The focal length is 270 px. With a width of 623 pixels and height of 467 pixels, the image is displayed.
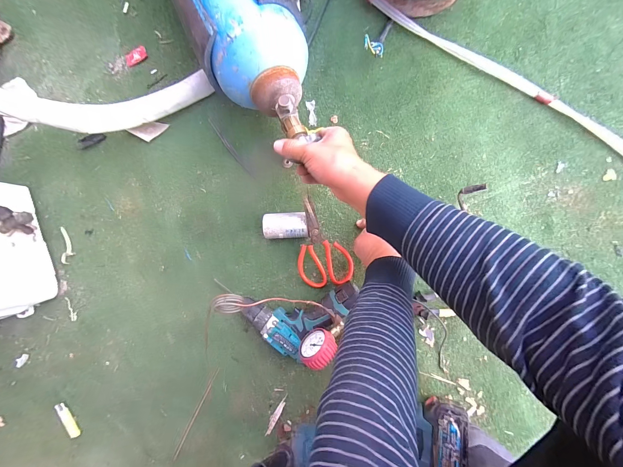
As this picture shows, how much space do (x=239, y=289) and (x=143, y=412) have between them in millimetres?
343

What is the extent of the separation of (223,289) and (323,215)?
0.859 feet

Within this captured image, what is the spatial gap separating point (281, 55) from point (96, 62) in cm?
55.4

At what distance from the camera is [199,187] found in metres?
0.56

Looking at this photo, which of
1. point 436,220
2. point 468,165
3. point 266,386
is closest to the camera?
point 436,220

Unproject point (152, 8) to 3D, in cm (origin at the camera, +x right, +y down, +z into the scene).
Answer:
(-37.4, -52.9, 62.7)

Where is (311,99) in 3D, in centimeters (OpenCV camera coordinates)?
(-0.1, -28.1, 56.1)

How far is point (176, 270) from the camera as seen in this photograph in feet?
1.89

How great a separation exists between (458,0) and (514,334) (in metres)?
0.65

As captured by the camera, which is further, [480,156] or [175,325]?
[175,325]

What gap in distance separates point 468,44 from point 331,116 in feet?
0.99

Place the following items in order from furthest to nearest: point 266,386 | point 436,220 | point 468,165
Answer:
point 266,386
point 468,165
point 436,220

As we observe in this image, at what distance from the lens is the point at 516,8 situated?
0.53 m

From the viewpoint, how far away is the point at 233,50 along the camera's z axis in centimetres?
38.1

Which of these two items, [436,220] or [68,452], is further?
[68,452]

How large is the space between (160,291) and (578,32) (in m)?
0.99

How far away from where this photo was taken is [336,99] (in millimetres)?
545

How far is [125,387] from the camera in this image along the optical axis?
579 millimetres

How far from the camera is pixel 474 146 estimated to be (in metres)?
0.52

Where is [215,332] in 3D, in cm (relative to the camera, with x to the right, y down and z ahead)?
(-20.3, 20.7, 56.1)

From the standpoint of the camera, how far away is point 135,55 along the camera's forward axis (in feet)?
2.06

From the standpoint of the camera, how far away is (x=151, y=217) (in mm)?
586
